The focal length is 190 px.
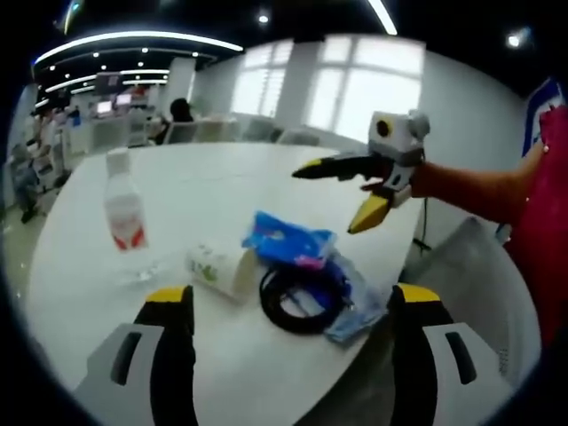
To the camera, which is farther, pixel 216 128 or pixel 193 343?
pixel 216 128

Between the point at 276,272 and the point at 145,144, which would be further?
the point at 145,144

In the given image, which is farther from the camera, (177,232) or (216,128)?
(216,128)

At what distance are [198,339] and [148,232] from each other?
227 mm

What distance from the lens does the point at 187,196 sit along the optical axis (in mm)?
426

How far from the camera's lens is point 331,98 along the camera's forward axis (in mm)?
2483

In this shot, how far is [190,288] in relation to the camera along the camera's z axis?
0.096m

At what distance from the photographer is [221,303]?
0.684 ft

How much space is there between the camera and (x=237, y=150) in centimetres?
100.8

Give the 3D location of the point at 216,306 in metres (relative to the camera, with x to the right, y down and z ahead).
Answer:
(-0.096, 0.125, 0.203)

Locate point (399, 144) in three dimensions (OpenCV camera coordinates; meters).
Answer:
(0.136, -0.081, 0.199)

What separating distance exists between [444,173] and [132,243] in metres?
0.440

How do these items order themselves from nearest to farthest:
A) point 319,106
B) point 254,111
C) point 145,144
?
point 145,144 < point 319,106 < point 254,111

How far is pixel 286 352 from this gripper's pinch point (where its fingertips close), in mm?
122

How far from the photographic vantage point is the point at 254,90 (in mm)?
3387

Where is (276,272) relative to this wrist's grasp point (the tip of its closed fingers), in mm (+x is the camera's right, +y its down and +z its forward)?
(-19, 42, 140)

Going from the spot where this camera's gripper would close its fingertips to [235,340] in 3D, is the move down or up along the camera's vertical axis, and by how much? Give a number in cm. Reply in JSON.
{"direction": "down", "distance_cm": 9.9}

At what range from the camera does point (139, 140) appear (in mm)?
1966

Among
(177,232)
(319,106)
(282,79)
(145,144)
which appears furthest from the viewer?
(282,79)

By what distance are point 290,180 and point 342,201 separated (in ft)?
0.683

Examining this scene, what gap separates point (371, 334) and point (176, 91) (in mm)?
6209

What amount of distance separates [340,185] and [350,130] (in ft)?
6.637

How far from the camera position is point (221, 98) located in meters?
4.111

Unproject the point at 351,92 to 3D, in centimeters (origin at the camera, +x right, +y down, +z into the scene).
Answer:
(87.5, -167.8, 225.4)

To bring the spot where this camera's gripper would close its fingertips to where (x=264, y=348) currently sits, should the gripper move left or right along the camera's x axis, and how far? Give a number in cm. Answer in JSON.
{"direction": "left", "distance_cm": 2.8}

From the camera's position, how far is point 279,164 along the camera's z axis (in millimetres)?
892

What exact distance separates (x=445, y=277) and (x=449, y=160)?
230.5 centimetres
